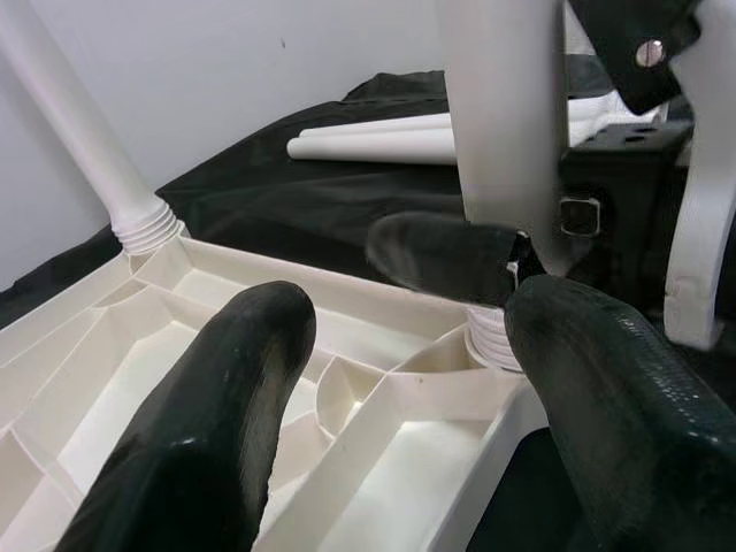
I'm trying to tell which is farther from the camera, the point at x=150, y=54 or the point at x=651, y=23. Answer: The point at x=150, y=54
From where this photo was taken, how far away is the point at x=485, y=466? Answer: 15.2 cm
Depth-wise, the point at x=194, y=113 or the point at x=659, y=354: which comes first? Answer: The point at x=659, y=354
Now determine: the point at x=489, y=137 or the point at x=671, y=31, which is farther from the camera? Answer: The point at x=489, y=137
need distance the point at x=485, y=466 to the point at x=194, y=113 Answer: 46.8 cm
